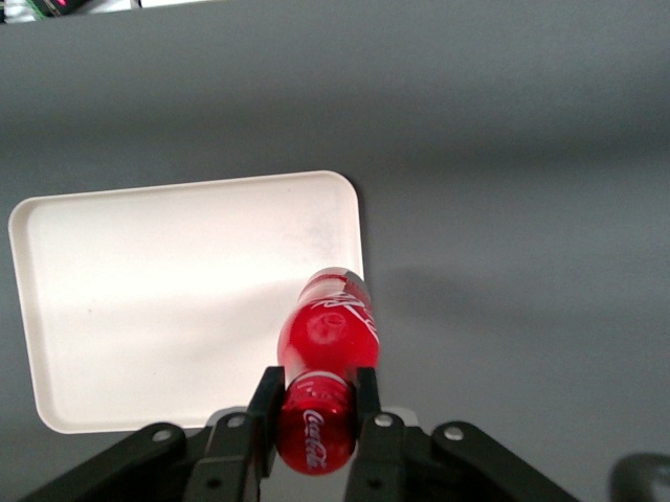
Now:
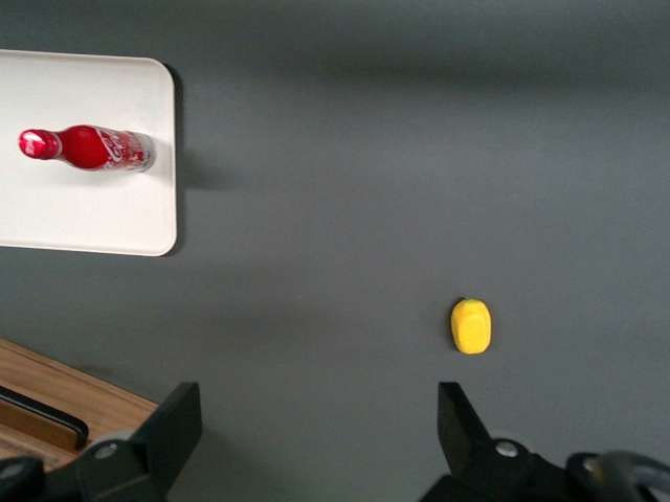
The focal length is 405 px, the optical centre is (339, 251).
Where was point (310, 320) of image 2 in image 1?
[558, 474]
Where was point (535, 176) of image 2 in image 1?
out of view
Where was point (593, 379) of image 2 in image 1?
out of view
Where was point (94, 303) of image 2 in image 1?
[264, 488]
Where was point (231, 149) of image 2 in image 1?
[435, 267]
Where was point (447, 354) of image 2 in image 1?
out of view
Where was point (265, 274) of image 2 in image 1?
[492, 422]
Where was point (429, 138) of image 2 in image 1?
out of view
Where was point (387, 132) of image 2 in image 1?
[640, 218]
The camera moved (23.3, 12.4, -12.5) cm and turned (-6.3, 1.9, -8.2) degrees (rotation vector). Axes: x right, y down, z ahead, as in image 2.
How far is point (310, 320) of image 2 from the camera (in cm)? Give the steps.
Same point in image 1: (558, 474)
Lens distortion: small
With the camera's turn undone = (558, 474) rotated by (6.3, -1.9, 8.2) degrees = (501, 442)
Parallax in x = 501 − 310 = 191 px
Pixels from centre = 501 − 339 = 162 px
Depth = (focal length × move right − pixels from centre × move ahead) ÷ parallax = (405 × 23.3 − 162 × (-12.5)) ÷ 191 = (9436.5 − (-2025)) ÷ 191 = 11461.5 ÷ 191 = 60.0 cm
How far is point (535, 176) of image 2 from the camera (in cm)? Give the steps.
Same point in image 1: out of view, so can't triangulate
Depth by eye ≈ 54.2 cm
